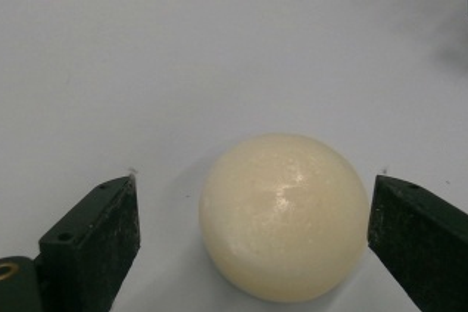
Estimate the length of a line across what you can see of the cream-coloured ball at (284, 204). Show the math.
Physical size ≈ 6.6 cm
Edges: (284, 134), (284, 300)
Apparent size = 300 − 134 = 166 px
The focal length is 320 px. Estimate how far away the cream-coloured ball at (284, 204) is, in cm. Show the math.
Distance = focal length × physical size / apparent size = 320 × 6.6 / 166 = 12.7 cm
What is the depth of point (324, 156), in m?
0.129
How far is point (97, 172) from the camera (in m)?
0.166
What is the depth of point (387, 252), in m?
0.089
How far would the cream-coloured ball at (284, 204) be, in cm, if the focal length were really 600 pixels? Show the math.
Distance = focal length × physical size / apparent size = 600 × 6.6 / 166 = 23.9 cm
